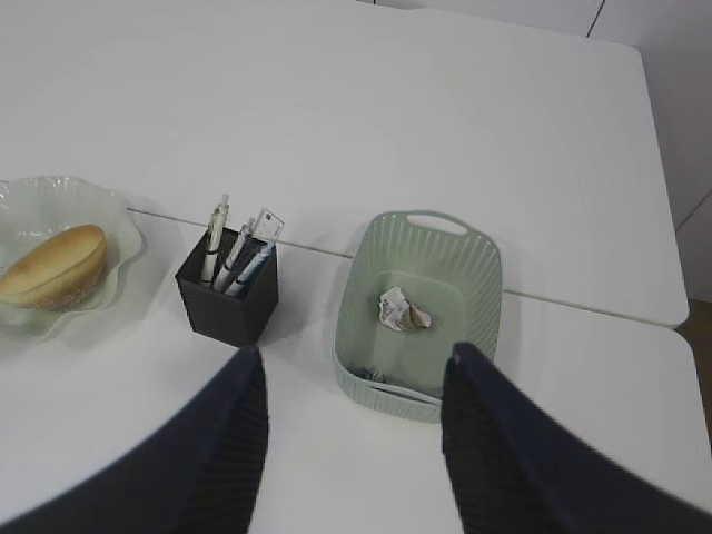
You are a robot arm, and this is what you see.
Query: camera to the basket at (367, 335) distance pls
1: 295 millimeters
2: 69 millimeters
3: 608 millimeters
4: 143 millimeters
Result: 3
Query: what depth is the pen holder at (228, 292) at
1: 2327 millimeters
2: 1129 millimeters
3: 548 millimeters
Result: 3
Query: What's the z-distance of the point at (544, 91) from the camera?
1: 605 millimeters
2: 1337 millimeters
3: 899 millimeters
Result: 3
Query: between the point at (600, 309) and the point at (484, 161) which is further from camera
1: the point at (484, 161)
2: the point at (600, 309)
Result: 1
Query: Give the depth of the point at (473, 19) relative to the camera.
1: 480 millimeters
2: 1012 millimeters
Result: 2
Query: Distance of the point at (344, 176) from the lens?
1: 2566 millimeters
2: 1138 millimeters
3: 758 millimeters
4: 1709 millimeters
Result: 3
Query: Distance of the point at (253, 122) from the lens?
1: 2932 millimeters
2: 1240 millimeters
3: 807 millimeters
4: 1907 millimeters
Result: 3
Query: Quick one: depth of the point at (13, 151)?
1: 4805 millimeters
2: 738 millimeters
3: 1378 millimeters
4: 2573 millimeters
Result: 2
